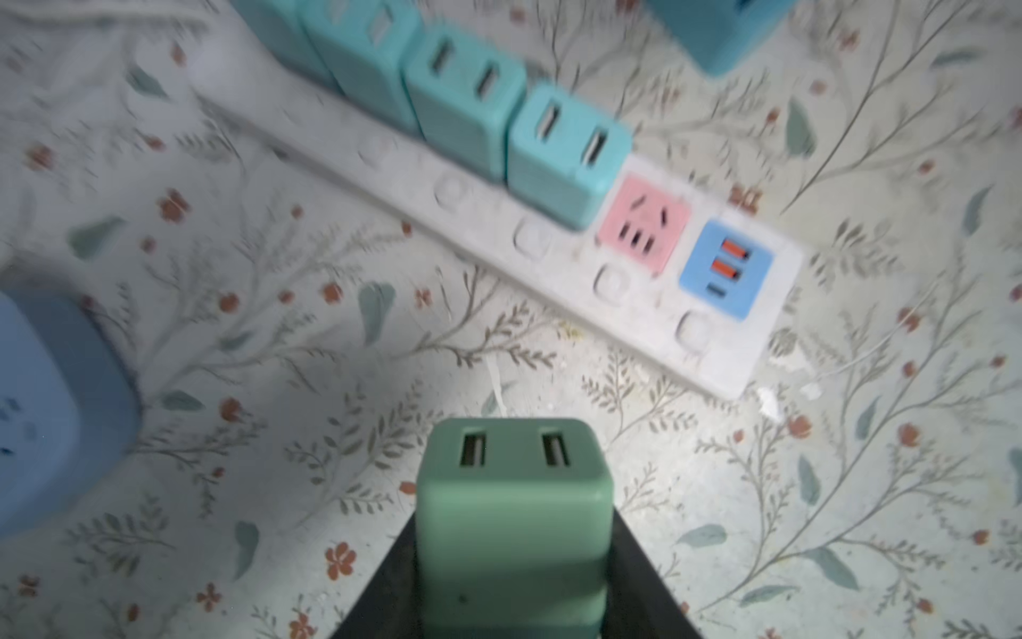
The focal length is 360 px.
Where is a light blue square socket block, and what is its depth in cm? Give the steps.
Pixel: (725, 294)
Edges: (692, 253), (761, 287)
Size in pixels = √((761 - 692)² + (287 - 253)²) = 77 px
Real size ≈ 3.4 cm
Distance = focal length · real size / size in pixels = 360 · 3.4 / 77 = 15.9 cm
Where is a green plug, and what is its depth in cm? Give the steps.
Pixel: (516, 484)
Edges: (415, 528), (611, 528)
Size in pixels = 611 - 415 = 196 px
Real size ≈ 3.8 cm
Distance = focal length · real size / size in pixels = 360 · 3.8 / 196 = 7.0 cm
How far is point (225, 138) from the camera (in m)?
0.20
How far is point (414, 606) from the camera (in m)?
0.07
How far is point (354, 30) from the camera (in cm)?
12.6
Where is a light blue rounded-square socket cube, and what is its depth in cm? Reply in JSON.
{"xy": [274, 25], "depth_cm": 13.7}
